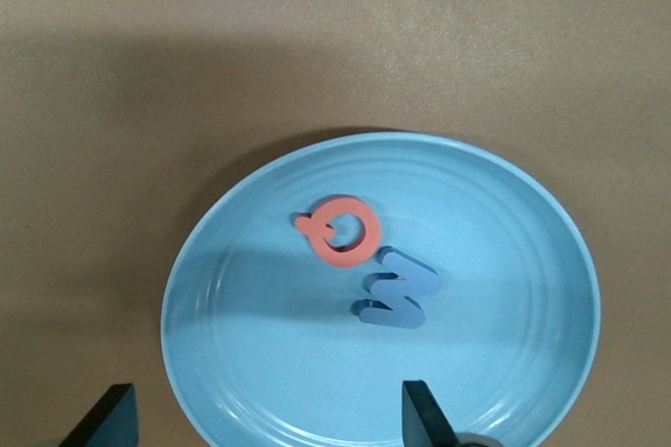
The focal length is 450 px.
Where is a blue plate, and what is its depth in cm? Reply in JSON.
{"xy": [275, 410], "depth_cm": 23.8}
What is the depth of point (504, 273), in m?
0.210
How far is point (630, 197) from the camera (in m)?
0.202
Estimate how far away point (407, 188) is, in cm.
19.8
